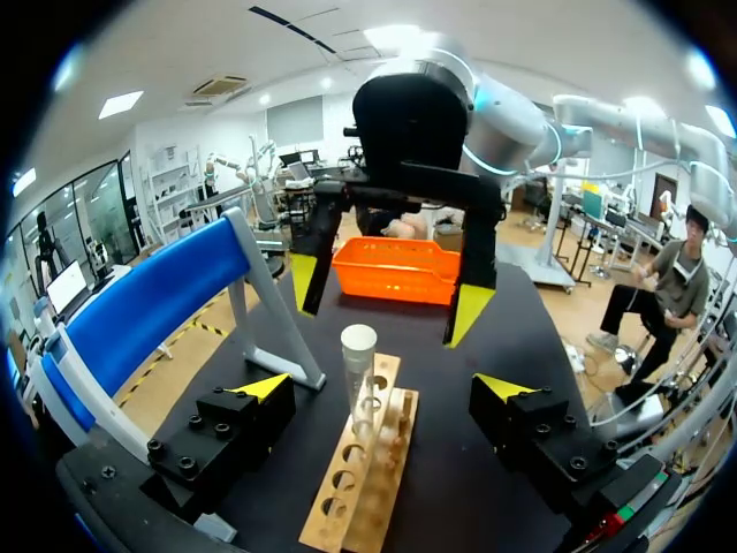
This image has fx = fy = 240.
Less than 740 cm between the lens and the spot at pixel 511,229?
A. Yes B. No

A. Yes

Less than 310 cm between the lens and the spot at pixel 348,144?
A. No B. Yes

A. No

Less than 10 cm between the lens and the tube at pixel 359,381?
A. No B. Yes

A. No

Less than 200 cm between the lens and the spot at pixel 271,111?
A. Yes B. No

B. No

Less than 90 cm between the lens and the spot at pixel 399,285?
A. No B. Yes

B. Yes

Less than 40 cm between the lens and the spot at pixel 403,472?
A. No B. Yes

B. Yes

